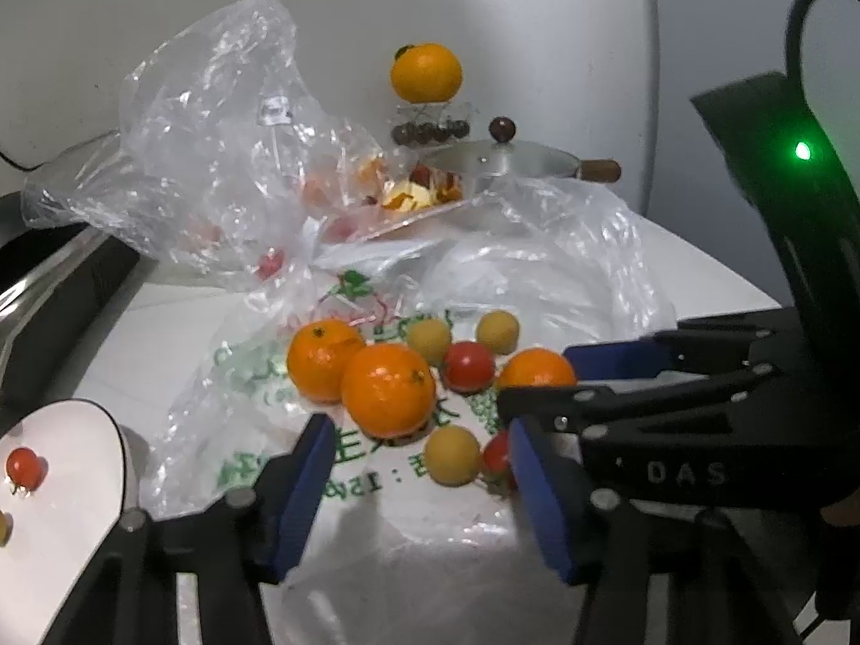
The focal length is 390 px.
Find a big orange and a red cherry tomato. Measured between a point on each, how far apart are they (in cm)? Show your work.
Big orange: at (388, 387), depth ~ 16.4 cm
Red cherry tomato: at (469, 367), depth ~ 19.6 cm
Gap in the image plane ~ 3.9 cm
Depth gap = 19.6 - 16.4 = 3.2 cm
Straight-line distance = sqrt(gap in the image plane**2 + depth gap**2) = sqrt(3.9**2 + 3.2**2) = 5.0 cm
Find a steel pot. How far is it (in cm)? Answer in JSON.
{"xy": [476, 164], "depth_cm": 35.0}
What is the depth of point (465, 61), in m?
0.532
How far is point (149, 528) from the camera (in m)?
0.062
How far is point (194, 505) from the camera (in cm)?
14.9
